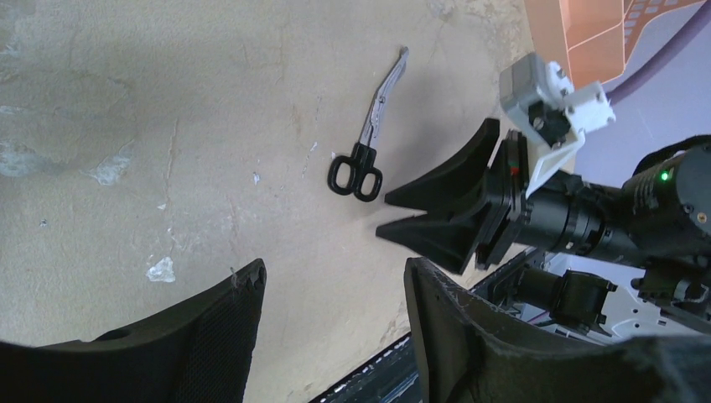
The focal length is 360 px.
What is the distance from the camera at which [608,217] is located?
9.63 inches

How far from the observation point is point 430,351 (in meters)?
0.123

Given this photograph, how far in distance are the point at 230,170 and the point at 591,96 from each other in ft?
0.712

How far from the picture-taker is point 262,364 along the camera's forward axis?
29.6 centimetres

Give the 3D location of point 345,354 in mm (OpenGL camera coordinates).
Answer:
(-15, -152, -367)

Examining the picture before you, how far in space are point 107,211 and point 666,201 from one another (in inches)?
12.07

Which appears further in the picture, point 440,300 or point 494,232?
point 494,232

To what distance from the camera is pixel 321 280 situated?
32.1 cm

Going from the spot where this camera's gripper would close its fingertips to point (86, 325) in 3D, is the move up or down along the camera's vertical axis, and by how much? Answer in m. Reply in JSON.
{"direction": "down", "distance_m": 0.044}

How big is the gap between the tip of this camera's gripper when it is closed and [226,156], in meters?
0.135

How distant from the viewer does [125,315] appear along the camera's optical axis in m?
0.216

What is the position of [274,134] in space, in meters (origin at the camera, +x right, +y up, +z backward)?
(-0.062, 0.051, -0.260)

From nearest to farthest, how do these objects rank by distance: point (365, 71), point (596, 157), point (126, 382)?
point (126, 382) < point (365, 71) < point (596, 157)

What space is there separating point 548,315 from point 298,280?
19.20 inches

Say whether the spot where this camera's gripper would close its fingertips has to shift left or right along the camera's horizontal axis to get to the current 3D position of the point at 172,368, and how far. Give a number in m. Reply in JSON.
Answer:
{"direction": "left", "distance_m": 0.030}

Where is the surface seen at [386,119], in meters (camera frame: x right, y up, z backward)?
(0.024, 0.079, -0.335)

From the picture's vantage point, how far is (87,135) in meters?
0.186

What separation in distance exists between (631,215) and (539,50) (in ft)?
1.210

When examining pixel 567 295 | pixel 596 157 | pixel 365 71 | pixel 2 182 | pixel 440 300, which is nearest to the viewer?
pixel 440 300

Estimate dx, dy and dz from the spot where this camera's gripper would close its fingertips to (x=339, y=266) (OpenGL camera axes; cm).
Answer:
(-1.2, -3.2, -18.5)

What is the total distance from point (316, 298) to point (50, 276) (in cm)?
18.8

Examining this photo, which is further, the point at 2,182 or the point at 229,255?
the point at 229,255

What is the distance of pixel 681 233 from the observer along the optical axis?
19.3 centimetres

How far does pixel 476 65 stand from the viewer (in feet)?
1.366

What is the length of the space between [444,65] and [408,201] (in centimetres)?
15.6

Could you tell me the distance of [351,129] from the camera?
308 mm

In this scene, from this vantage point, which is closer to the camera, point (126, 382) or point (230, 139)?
point (126, 382)
